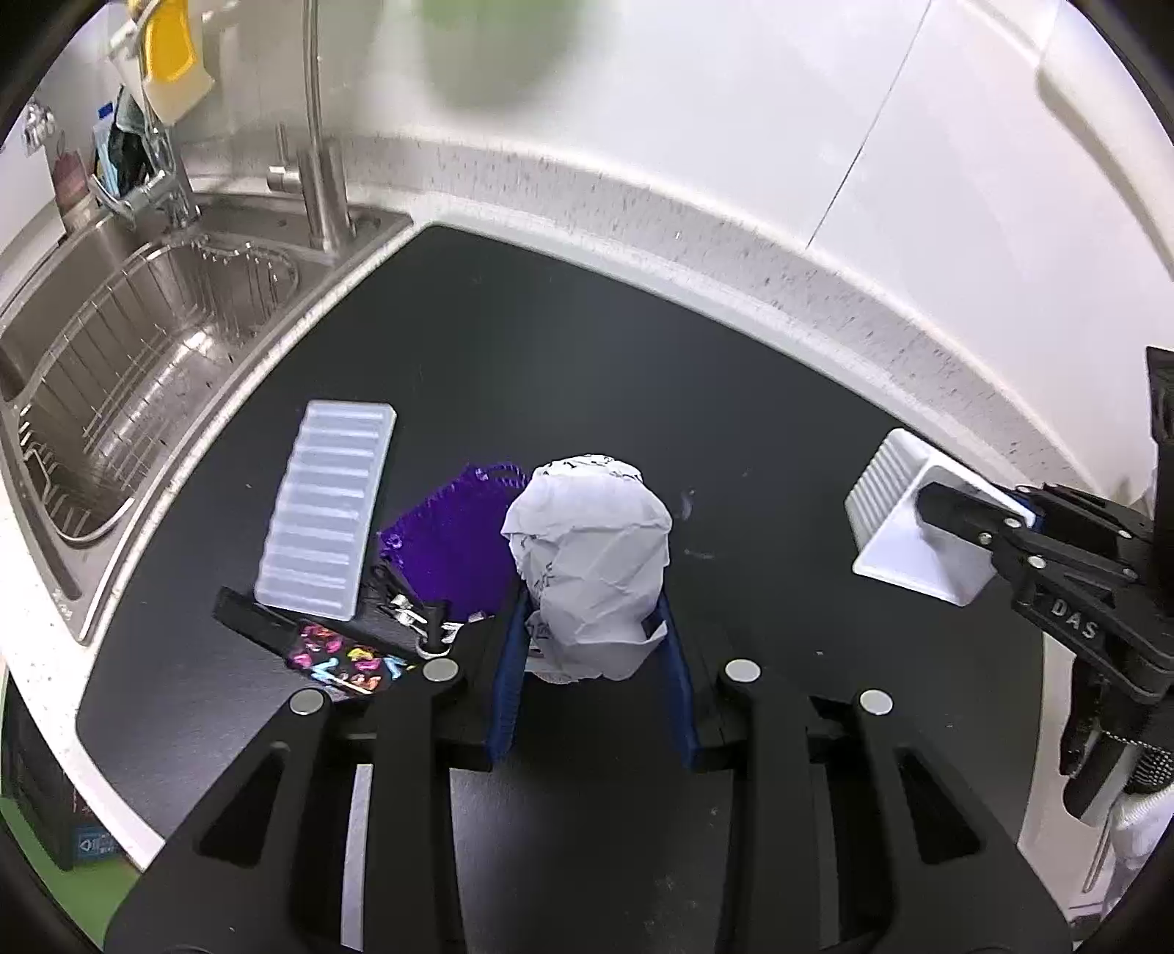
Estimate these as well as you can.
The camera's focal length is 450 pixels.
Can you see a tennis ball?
no
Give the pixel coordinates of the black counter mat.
(557,381)
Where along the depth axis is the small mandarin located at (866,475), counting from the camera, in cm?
There isn't a small mandarin in this view.
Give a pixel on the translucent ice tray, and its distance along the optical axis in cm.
(326,506), 18.0 cm
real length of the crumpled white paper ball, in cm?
The actual length of the crumpled white paper ball is close to 5.7 cm.
